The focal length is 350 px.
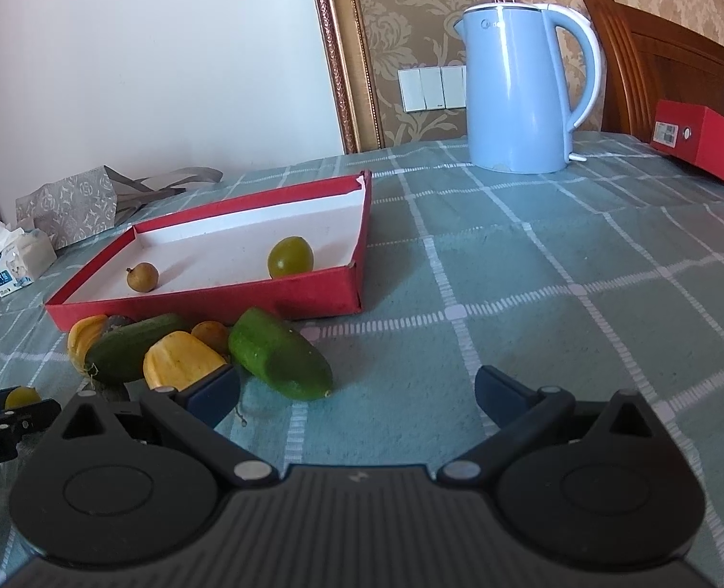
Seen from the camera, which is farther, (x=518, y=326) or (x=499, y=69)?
(x=499, y=69)

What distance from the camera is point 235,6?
1.860ft

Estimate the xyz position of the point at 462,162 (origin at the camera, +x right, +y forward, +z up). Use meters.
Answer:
(0.145, 0.475, 0.187)

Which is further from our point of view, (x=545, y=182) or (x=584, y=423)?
(x=545, y=182)

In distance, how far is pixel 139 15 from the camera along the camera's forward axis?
53.2 cm

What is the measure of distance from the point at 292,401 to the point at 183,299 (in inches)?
4.23

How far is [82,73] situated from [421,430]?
42.79 inches

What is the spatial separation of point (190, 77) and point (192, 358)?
78.0 cm

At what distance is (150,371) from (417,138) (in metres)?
0.68

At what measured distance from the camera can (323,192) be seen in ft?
1.21

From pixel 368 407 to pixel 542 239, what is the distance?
203mm

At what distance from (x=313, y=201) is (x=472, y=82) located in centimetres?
27.8

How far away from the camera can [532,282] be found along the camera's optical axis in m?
0.23

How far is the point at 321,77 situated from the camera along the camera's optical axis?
2.230 feet

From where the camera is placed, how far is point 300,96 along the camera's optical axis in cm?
70.1

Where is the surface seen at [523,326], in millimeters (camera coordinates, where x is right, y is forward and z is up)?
(95, 194, -19)

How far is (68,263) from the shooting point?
44.6cm

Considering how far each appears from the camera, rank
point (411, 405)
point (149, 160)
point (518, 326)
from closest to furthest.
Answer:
1. point (411, 405)
2. point (518, 326)
3. point (149, 160)

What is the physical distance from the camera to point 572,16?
0.28m

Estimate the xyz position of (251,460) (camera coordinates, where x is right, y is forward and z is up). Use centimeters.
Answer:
(-2.1, 6.1, -3.2)

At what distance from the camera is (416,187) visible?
1.361ft

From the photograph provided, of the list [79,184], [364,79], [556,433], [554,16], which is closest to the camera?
[556,433]

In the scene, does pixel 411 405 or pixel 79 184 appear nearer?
pixel 411 405
